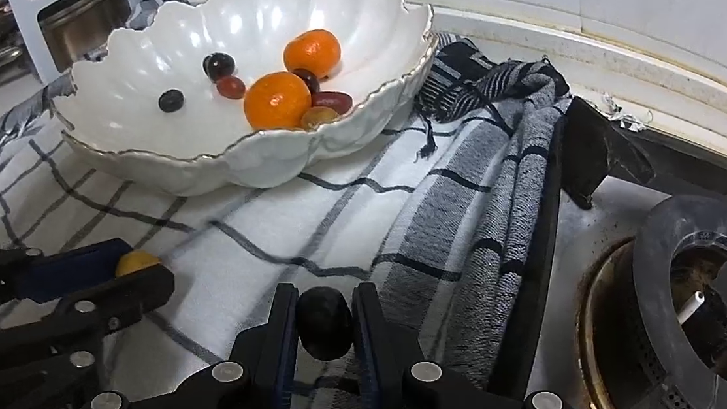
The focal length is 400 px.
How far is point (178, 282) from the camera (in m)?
0.203
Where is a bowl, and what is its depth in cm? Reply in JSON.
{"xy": [117, 139], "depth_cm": 27.0}
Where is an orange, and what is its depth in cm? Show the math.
Position in the image: (277, 100)
Edges: (243, 101), (310, 99)
Apparent size = √((310 - 243)² + (101 - 99)²) = 67 px
Actual size ≈ 4.5 cm
Distance from the camera = focal length · actual size / apparent size = 400 · 4.5 / 67 = 26.9 cm
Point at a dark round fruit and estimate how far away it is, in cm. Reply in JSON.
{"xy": [219, 65], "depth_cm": 33.1}
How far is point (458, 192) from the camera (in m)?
0.214
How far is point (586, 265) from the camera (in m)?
0.170
